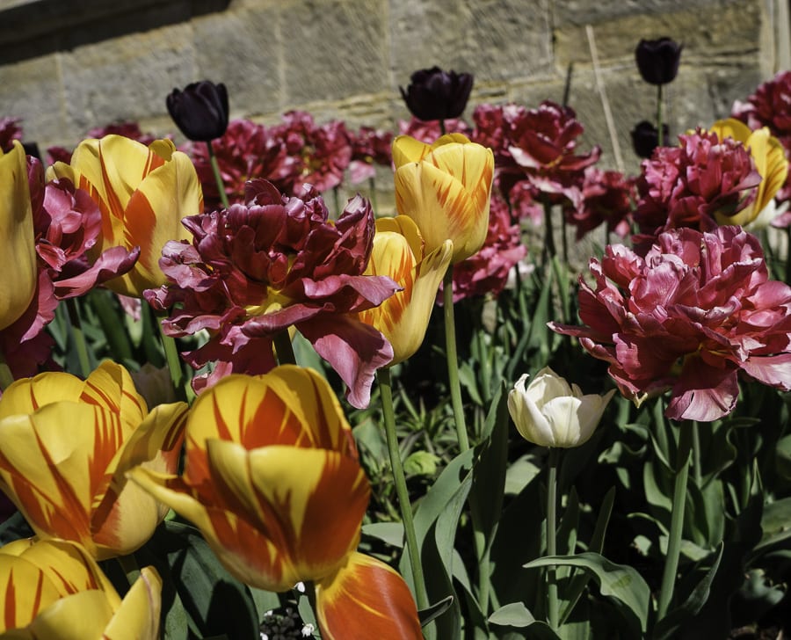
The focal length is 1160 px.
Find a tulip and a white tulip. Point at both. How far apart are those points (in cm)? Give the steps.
Tulip: pixel (135, 200), depth ≈ 67.7 cm
White tulip: pixel (555, 410), depth ≈ 67.2 cm
Difference in the image plane ≈ 27.4 cm
Depth difference = 67.7 - 67.2 = 0.5 cm
Total distance = √(difference in the image plane² + depth difference²) = √(27.4² + 0.5²) = 27.4 cm
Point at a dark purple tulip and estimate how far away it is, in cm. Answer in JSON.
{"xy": [437, 93], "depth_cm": 109.3}
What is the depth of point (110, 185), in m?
0.69
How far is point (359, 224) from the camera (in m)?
0.58
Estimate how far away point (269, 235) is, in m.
0.57
